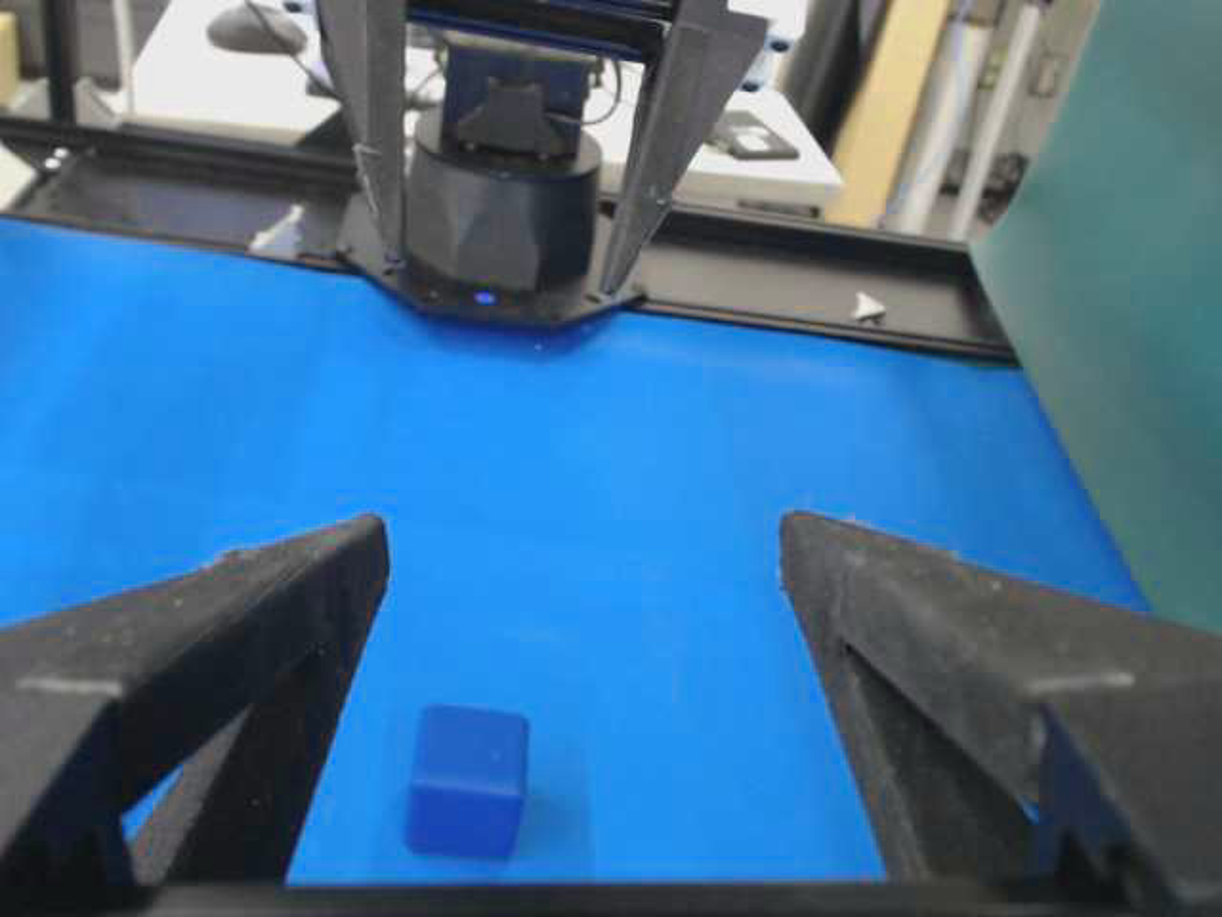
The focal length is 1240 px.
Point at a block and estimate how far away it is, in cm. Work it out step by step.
Pixel: (468, 780)
Endpoints: (459, 858), (478, 710)
Apparent span = √((478 − 459)² + (858 − 710)²) = 149 px
Actual span ≈ 5.2 cm
Distance = focal length × actual span ÷ apparent span = 1240 × 5.2 ÷ 149 = 43.3 cm
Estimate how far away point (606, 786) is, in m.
0.48
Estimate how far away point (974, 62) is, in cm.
202.8
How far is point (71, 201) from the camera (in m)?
0.78
